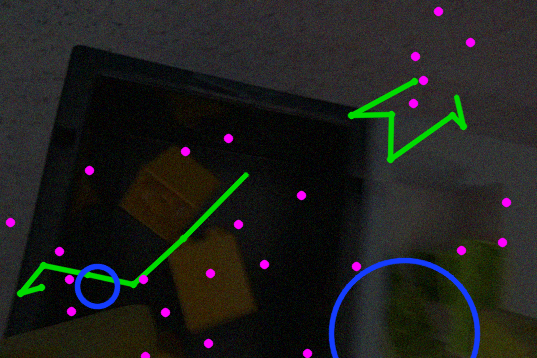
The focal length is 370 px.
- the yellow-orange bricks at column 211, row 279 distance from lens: 0.175 metres
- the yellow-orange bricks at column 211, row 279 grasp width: 0.032 metres
